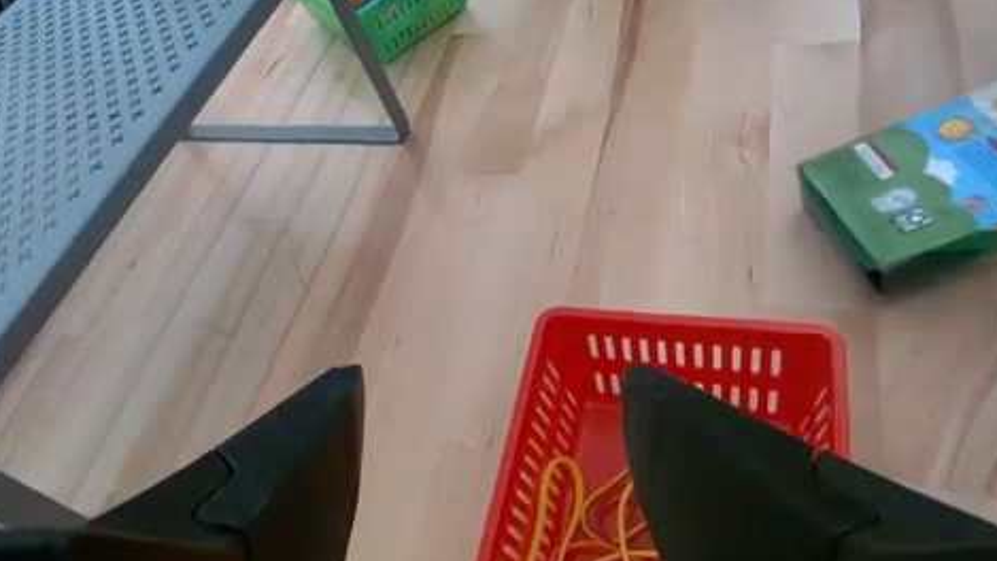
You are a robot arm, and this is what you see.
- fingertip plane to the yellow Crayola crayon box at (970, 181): 189 millimeters.
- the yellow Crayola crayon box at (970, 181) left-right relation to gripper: Right.
